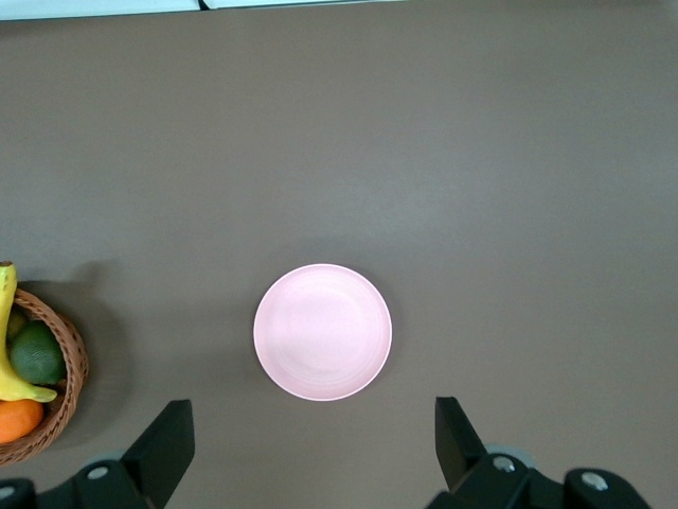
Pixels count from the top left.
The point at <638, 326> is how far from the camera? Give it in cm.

61.4 cm.

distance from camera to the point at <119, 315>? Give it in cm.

60.2 cm.

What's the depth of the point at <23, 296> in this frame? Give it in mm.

532 mm.

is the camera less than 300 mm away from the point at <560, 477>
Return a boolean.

False

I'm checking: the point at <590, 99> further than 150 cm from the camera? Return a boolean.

False

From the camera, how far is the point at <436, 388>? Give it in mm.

611 mm.

